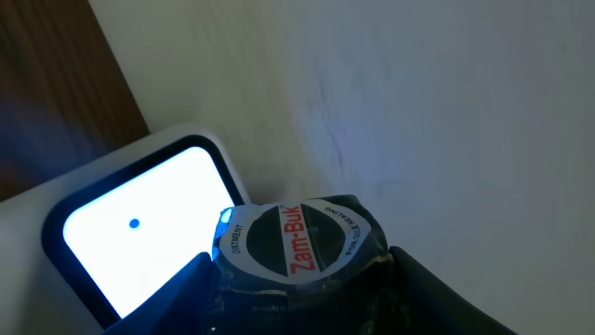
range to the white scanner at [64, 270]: 11.1 centimeters
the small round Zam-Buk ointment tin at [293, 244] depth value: 8.4 centimeters
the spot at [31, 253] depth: 10.2 centimeters
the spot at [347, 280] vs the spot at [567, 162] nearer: the spot at [347, 280]
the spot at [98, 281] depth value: 11.8 centimeters
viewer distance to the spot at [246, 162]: 20.9 centimeters
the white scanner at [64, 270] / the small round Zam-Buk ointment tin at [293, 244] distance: 9.1 centimeters
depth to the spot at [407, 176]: 18.4 centimeters
